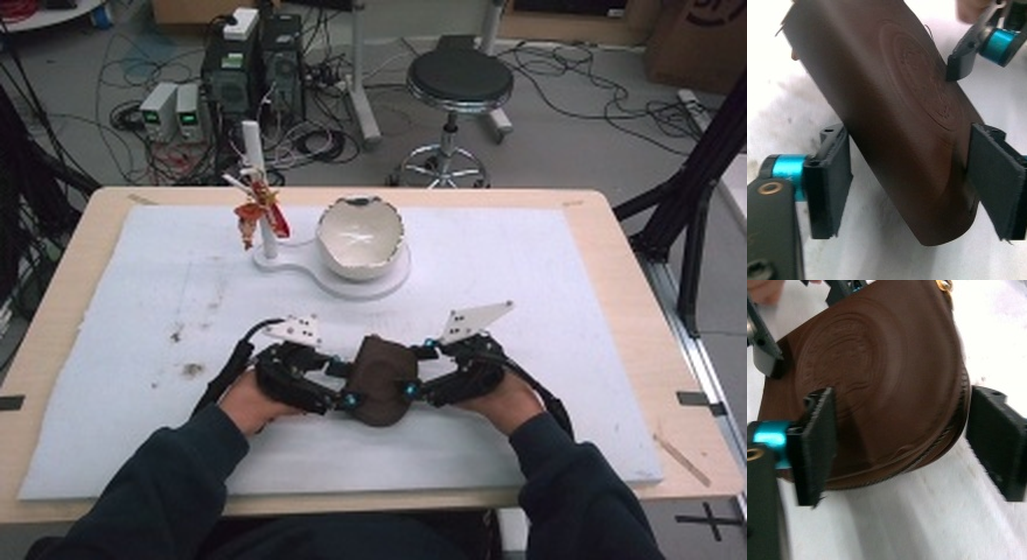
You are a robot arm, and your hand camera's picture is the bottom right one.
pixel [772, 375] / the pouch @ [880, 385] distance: 0.064 meters
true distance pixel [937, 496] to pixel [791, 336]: 0.107 meters
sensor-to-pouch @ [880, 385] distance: 0.095 meters
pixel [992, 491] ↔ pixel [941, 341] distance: 0.077 meters
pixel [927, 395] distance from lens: 0.087 meters
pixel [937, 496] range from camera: 0.123 meters
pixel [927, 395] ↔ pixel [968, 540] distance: 0.070 meters
